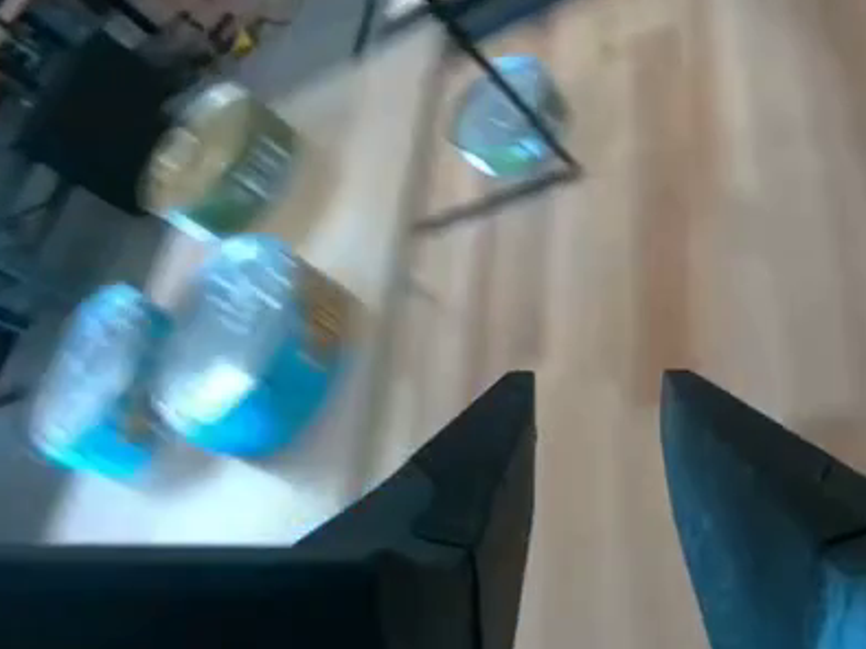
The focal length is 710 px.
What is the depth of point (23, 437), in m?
2.812
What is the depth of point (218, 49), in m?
3.528
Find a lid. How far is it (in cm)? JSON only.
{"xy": [237, 316], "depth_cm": 27.3}
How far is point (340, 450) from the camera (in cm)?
25.3
